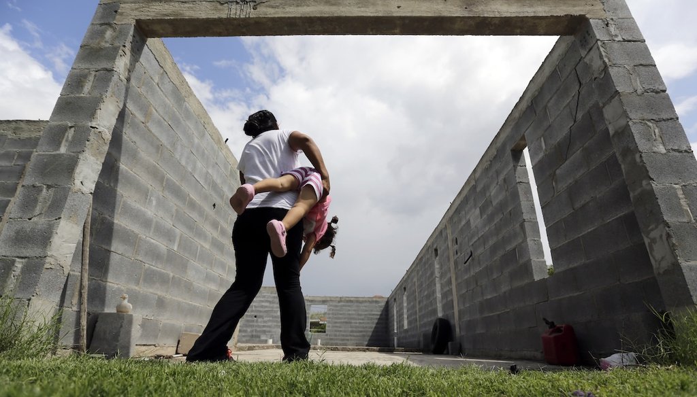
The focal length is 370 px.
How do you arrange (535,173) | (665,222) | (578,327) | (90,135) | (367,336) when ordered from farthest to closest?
(367,336)
(535,173)
(578,327)
(90,135)
(665,222)

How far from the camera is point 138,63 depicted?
11.0ft

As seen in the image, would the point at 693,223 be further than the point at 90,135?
No

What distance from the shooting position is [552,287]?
370cm

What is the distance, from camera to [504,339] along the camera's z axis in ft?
15.5

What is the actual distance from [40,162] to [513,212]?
4.71 m

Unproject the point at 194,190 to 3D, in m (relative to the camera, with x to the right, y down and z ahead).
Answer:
(-1.86, -0.10, 4.49)

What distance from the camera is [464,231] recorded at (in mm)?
6699

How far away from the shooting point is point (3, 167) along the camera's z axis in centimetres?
482

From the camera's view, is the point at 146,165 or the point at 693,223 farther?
the point at 146,165

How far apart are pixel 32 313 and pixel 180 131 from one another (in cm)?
243

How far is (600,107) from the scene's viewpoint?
9.62ft

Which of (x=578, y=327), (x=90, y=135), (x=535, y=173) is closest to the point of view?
(x=90, y=135)

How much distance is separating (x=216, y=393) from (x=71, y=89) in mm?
2770

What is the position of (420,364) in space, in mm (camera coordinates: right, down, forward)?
(656, 1500, 3367)

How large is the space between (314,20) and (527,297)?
367 centimetres

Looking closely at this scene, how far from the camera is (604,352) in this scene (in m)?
2.88

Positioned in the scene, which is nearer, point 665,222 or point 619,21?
point 665,222

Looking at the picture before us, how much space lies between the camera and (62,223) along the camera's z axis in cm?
239

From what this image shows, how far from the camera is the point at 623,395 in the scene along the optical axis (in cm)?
126

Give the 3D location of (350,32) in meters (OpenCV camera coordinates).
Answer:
(0.02, -1.52, 3.41)

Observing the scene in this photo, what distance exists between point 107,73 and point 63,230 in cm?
131

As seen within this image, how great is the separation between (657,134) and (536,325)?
2.30 metres
